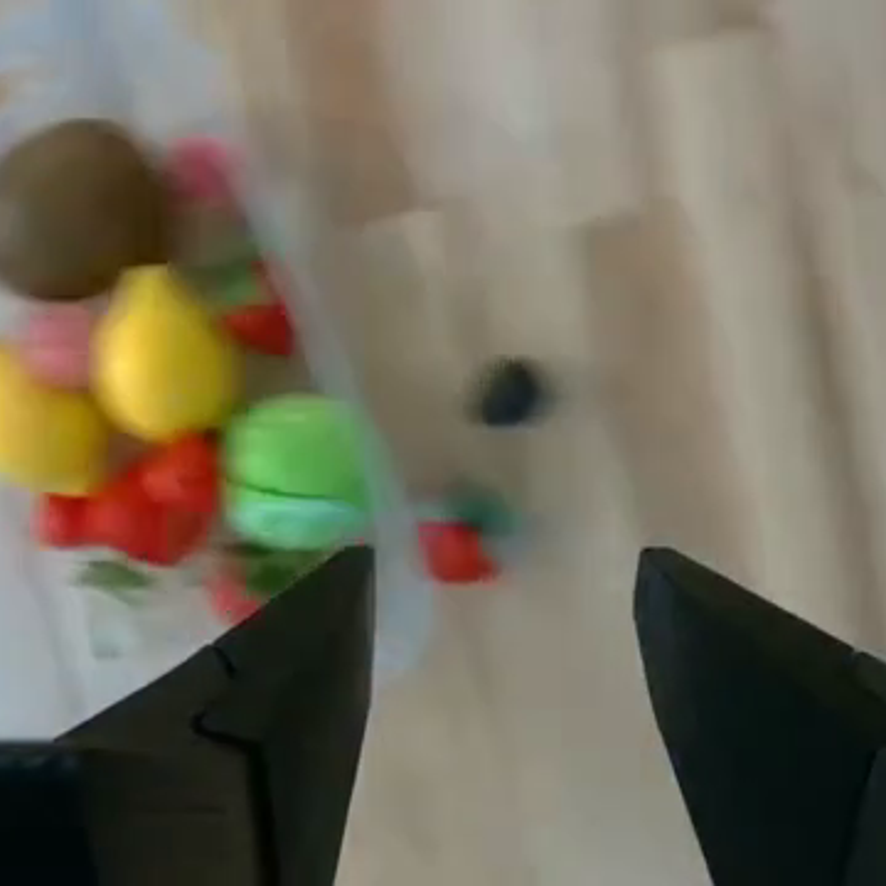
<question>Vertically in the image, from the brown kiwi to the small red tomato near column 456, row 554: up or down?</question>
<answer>Down</answer>
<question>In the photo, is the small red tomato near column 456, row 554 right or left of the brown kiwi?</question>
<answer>Right</answer>
